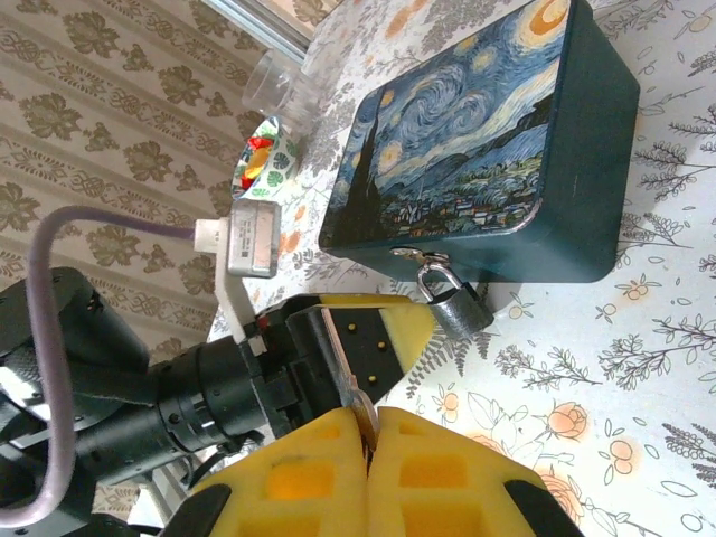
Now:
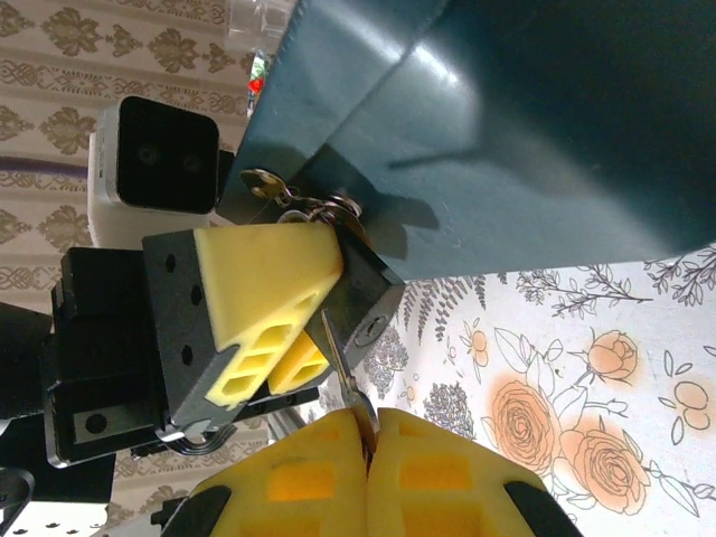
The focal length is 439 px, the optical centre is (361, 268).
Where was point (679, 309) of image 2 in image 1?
[619, 391]
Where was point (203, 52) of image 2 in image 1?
[206, 96]
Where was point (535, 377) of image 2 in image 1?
[499, 433]
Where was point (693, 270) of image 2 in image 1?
[631, 367]
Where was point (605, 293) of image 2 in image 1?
[568, 375]
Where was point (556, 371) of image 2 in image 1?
[519, 430]
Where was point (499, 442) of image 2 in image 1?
hidden
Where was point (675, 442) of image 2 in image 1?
[606, 483]
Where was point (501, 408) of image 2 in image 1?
hidden
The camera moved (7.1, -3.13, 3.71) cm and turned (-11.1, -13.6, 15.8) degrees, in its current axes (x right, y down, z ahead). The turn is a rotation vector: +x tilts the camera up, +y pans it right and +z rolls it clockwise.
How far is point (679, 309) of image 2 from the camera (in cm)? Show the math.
Same point in image 1: (619, 391)
Lens distortion: small
Corrected for the turn = (619, 391) rotated by (11.1, 13.6, -15.8) degrees = (794, 216)
Disparity in x = 794 - 679 = 115 px
Pixels from centre = 794 - 361 = 433 px
Depth = (focal length × move right - pixels from centre × move ahead) / disparity = (439 × 7.1 - 433 × 3.71) / 115 = (3116.9 - 1606.43) / 115 = 1510.47 / 115 = 13.1 cm
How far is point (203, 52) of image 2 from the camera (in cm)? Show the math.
Same point in image 1: (206, 96)
Lens distortion: small
Corrected for the turn = (206, 96) rotated by (11.1, 13.6, -15.8) degrees = (254, 43)
Disparity in x = 254 - 203 = 51 px
Pixels from centre = 254 - 361 = -107 px
Depth = (focal length × move right - pixels from centre × move ahead) / disparity = (439 × 7.1 - (-107) × 3.71) / 51 = (3116.9 - (-396.97)) / 51 = 3513.87 / 51 = 68.9 cm
